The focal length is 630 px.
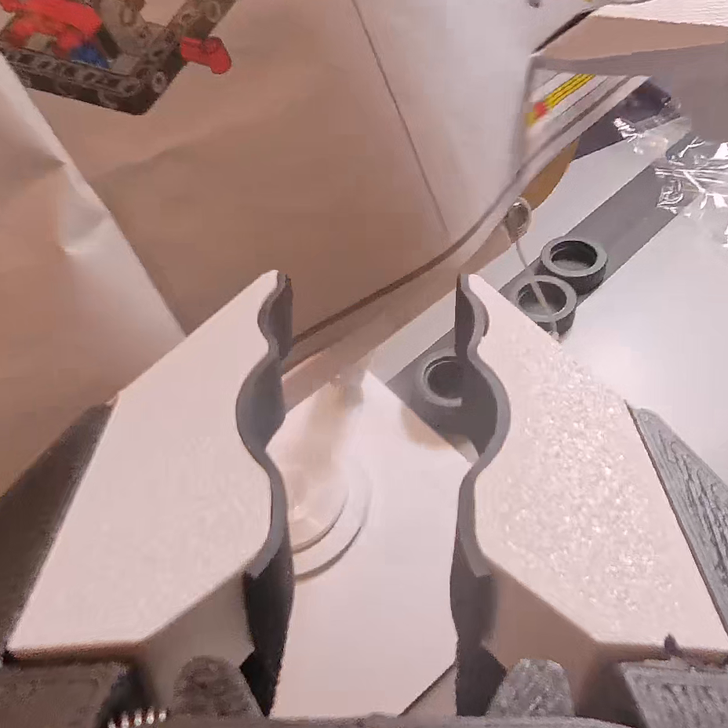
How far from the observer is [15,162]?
12.9cm

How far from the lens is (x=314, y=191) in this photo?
0.167 m

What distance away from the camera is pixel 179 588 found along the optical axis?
0.069 metres

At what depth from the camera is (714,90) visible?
194 mm

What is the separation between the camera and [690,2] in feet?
0.586

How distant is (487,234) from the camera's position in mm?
200

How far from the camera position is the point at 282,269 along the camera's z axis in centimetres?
17.0

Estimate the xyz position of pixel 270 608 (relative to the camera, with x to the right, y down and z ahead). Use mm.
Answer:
(-11, 29, 76)

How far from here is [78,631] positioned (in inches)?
2.59

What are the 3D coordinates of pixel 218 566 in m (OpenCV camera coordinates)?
(-0.016, 0.022, 0.072)

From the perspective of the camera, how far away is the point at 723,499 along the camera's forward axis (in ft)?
0.260

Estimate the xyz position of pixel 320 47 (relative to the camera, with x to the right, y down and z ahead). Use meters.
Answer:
(-0.011, -0.081, 0.157)
